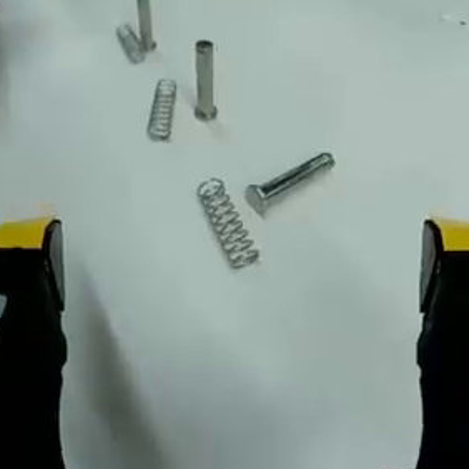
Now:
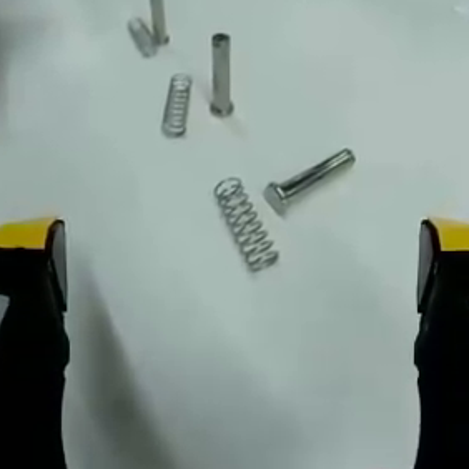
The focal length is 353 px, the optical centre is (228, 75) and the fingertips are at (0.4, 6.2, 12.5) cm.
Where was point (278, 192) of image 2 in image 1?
[258, 193]
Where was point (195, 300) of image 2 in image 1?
[179, 296]
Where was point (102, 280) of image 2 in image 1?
[97, 279]
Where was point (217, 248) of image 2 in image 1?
[200, 247]
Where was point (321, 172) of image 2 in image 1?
[301, 174]
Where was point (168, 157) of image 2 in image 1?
[154, 159]
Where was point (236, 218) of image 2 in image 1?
[218, 218]
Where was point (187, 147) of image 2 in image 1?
[172, 149]
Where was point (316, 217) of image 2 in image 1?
[296, 217]
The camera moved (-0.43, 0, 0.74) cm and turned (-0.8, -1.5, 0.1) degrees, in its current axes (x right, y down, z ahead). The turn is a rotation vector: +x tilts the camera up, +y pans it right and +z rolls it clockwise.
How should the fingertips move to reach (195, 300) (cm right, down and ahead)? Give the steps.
Same point in image 1: (179, 296)
Lens distortion: large, but it has little effect on this depth
Without the rotation = (179, 296) rotated by (0.8, 1.5, -0.1) degrees = (189, 289)
Parallax in y = 289 - 300 = -11 px
Pixels from centre = 289 - 75 = 214 px
Depth = (focal length * move down - pixels from centre * move ahead) / parallax = (353 * 0 - 214 * 0.74) / (-11) = (0 - 158.36) / (-11) = -158.36 / (-11) = 14.4 cm
Right of the camera: about -1.6 cm
Down from the camera: about 10.8 cm
Offset = (right, down, depth) - fingertips = (-1.6, 10.8, 14.4) - (0.4, 6.2, 12.5) = (-2.0, 4.6, 1.9) cm
Between the fingers? no
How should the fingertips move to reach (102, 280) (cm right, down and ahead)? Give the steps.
Same point in image 1: (97, 279)
Lens distortion: too large to triangulate
Depth by eye: about 14.2 cm
Right of the camera: about -6.1 cm
Down from the camera: about 9.9 cm
Offset = (right, down, depth) - fingertips = (-6.1, 9.9, 14.2) - (0.4, 6.2, 12.5) = (-6.5, 3.7, 1.7) cm
Between the fingers? no
